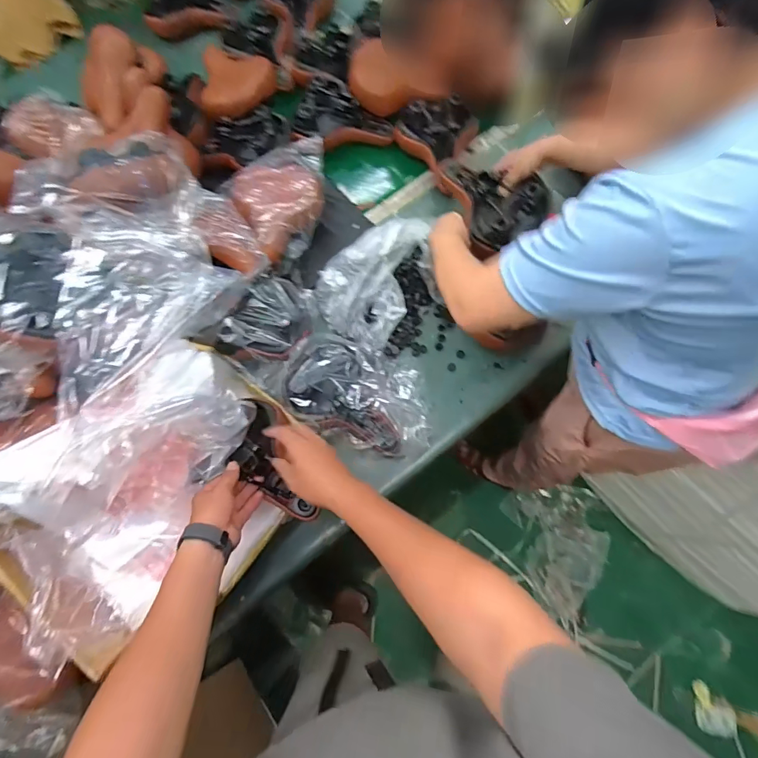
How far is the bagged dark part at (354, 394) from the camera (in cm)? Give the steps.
Edges: (285, 365), (426, 424)
Real size ≈ 29.1 cm
Apparent size = √((426 − 285)² + (424 − 365)²) = 153 px
Focal length ≈ 450 px
Depth = focal length × real size ÷ apparent size = 450 × 29.1 ÷ 153 = 85.6 cm
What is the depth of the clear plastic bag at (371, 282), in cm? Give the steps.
Edges: (426, 221), (335, 331)
Real size ≈ 30.6 cm
Apparent size = √((426 − 335)² + (331 − 221)²) = 143 px
Depth = focal length × real size ÷ apparent size = 450 × 30.6 ÷ 143 = 96.3 cm
